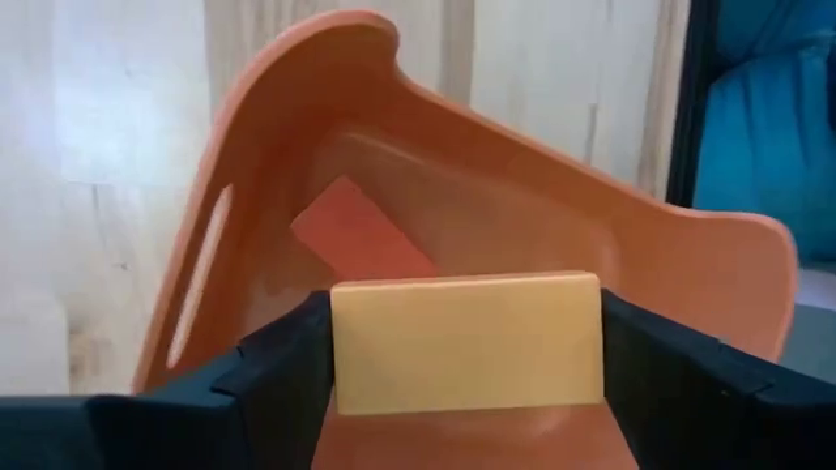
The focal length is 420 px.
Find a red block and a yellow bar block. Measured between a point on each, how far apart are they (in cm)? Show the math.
Red block: pixel (359, 231), depth ≈ 17.0 cm
Yellow bar block: pixel (466, 342), depth ≈ 9.4 cm
Gap in the image plane ≈ 4.3 cm
Depth gap = 17.0 - 9.4 = 7.6 cm
Total distance = √(gap in the image plane² + depth gap²) = √(4.3² + 7.6²) = 8.7 cm
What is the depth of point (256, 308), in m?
0.167
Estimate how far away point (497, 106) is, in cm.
19.3
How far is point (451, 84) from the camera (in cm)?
18.3
